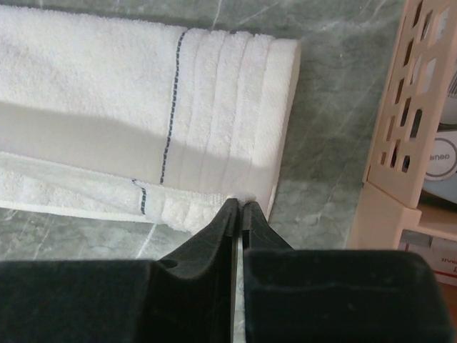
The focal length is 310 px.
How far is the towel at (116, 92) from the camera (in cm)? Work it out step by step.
Actual size ≈ 13.8 cm
Edges: (102, 219), (124, 20)
Size in pixels = √((124 - 102)² + (219 - 20)²) = 200 px
Depth = focal length · actual size / size in pixels = 310 · 13.8 / 200 = 21.4 cm
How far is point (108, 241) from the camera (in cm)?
23.8
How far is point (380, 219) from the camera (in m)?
0.144
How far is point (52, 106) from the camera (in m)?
0.218
